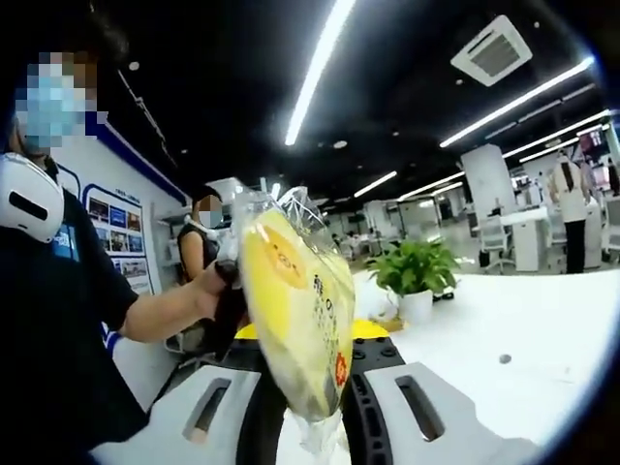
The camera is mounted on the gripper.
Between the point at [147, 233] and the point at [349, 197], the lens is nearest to the point at [147, 233].
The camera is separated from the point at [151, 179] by 2.05 meters.
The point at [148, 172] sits 1.98 meters from the camera.
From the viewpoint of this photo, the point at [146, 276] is 1.66 meters away.
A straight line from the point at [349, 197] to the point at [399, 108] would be 2.99 meters long.
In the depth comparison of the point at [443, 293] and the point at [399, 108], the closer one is the point at [443, 293].
